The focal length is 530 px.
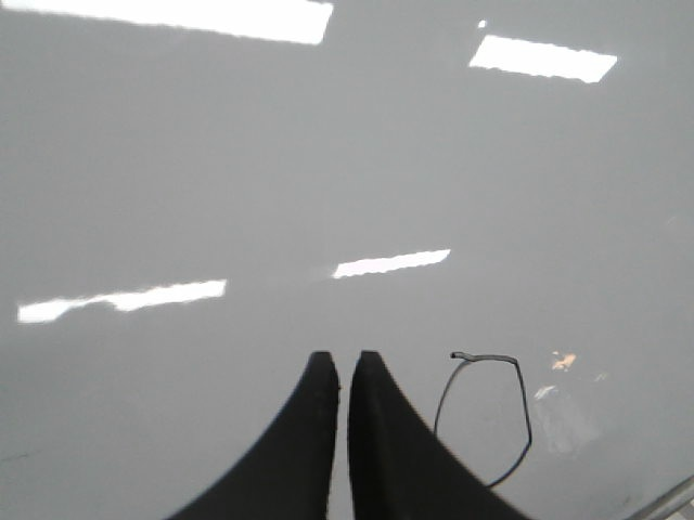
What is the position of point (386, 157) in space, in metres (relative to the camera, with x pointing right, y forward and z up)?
(0.025, 0.338, 0.051)

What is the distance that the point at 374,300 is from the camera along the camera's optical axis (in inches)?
13.05

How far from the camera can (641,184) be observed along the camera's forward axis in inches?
19.75

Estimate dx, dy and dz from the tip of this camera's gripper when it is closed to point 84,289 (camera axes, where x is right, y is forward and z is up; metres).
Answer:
(-0.117, 0.124, 0.010)

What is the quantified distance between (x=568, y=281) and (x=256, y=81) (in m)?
0.300

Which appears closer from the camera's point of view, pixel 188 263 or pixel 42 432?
pixel 42 432

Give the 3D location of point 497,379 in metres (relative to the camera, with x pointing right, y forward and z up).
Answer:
(0.109, 0.390, -0.103)

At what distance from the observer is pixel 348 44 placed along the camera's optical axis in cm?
32.1

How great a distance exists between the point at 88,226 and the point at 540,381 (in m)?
0.338

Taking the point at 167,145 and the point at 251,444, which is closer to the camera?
the point at 167,145

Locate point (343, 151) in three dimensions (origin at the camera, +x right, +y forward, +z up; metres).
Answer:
(-0.003, 0.320, 0.052)

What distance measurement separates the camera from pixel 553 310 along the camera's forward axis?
428 mm

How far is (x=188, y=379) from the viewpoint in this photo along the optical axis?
266 mm

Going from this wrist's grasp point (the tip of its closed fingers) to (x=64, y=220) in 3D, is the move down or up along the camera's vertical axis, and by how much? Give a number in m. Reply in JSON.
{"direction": "up", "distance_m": 0.041}

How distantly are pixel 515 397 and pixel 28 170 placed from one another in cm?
34.4

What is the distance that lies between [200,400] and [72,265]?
8.9 centimetres

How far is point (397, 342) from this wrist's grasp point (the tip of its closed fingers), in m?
0.230

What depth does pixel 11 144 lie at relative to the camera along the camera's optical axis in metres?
0.224

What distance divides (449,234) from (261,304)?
146 millimetres

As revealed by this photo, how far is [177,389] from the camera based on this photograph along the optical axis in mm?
263

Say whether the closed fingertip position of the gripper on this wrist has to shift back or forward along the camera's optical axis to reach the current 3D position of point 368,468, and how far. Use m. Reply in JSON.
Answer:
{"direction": "back", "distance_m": 0.032}

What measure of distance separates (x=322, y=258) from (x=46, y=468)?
0.539ft

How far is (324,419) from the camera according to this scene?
0.280 ft

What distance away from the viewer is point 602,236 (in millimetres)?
465

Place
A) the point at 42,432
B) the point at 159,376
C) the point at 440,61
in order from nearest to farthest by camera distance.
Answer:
1. the point at 42,432
2. the point at 159,376
3. the point at 440,61

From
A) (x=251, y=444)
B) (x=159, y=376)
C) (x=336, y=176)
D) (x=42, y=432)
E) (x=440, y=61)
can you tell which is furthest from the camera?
(x=440, y=61)

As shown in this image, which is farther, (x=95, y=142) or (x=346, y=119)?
(x=346, y=119)
